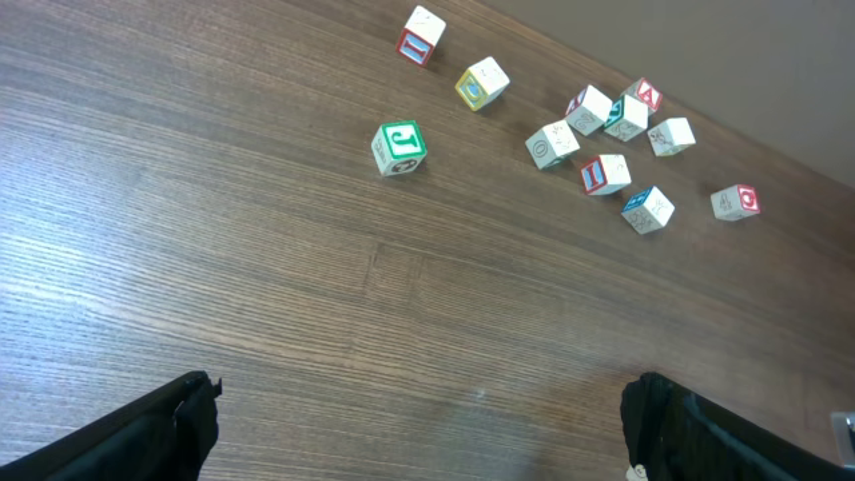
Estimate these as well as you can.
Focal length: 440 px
Q: In the image, should the green-faced cube at (398, 147) move up or down to reach the red-faced cube at (425, 26)?
A: up
Q: Is the green-faced cube at (398, 147) narrower than 20 mm or not? (Y/N)
A: N
